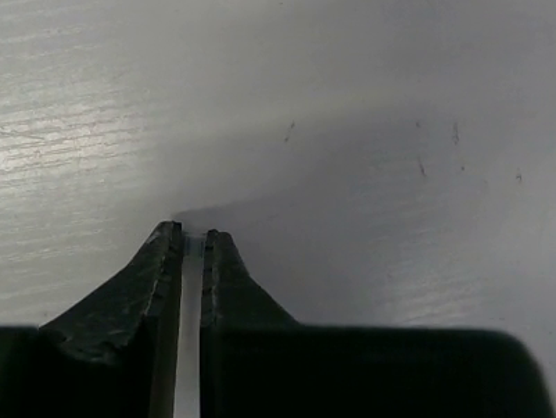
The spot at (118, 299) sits 0.091 m from the camera.
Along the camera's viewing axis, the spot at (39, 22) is 0.135 m out.
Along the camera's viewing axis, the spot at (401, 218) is 0.158 m out.
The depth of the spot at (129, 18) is 0.138 m.
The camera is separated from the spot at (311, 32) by 0.145 m.
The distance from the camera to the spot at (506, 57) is 0.153 m.
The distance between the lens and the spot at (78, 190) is 0.144 m.
